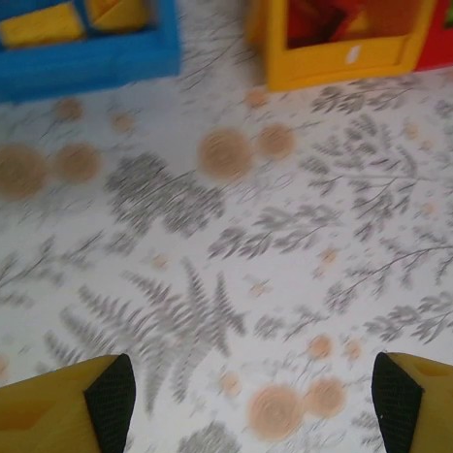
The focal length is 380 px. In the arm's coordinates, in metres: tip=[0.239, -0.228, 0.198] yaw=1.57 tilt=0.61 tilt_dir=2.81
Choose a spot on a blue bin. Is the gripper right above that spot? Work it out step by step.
Blue bin: pixel (48, 68)
Spot straight below the gripper: (195, 311)
Offset right in the image ≈ -0.090 m
Offset up in the image ≈ 0.145 m
Image right, in the arm's axes = (cos(yaw), sin(yaw)) = (cos(1.57), sin(1.57)) = (0.001, 1.000)
Image up, in the arm's axes = (-sin(yaw), cos(yaw)) = (-1.000, 0.001)
Move = offset right × image right + offset up × image up = -0.090 × (0.001, 1.000) + 0.145 × (-1.000, 0.001) = (-0.145, -0.090) m
Target = tip + move = (0.239, -0.228) + (-0.145, -0.090) = (0.094, -0.318) m
Length of the move = √((-0.145)² + (-0.090)²) = 0.171 m
Lined up (within 0.02 m)? 0.171 ≥ 0.02, so no
